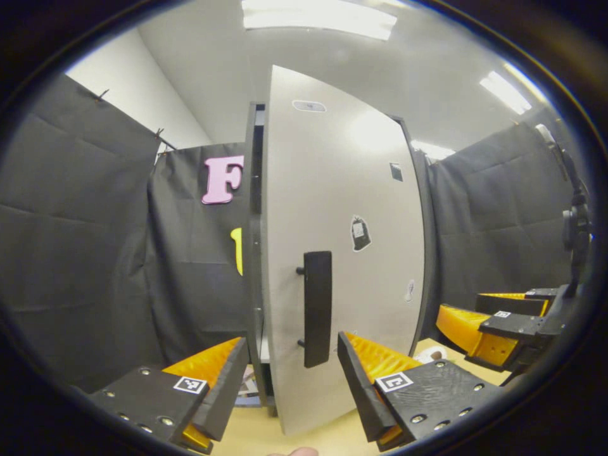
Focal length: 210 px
> What's the range from the camera to pixel [237, 137], in cm? Digits only.
284.7
> Pixel [442, 266] and pixel [215, 216]: distance, in cm? Digits only.
137.5
> Is pixel [173, 253] further away from the camera than pixel [210, 159]?
no
> I'd like to know the distance between pixel [210, 159] and pixel [173, 253]. Measure in cm. Digits only.
69.0
> Is pixel [217, 90] farther from the camera than pixel [189, 132], or is it the other way around?
pixel [189, 132]
